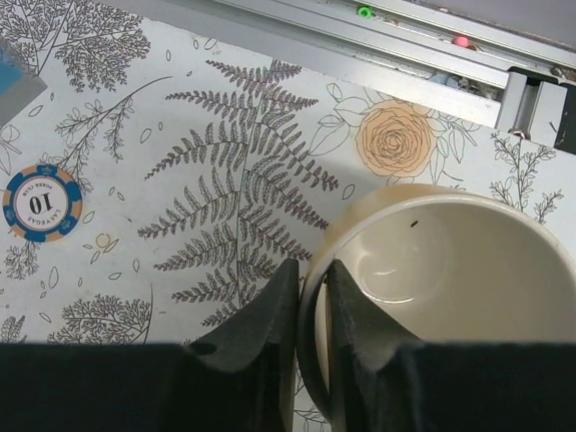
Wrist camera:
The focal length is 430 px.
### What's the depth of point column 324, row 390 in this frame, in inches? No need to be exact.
5

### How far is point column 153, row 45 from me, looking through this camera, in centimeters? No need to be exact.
23

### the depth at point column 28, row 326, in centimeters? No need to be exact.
23

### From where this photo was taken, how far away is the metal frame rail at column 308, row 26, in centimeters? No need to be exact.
25

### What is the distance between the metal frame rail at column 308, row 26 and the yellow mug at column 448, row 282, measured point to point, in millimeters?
161

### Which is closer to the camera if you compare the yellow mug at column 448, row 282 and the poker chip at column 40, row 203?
yellow mug

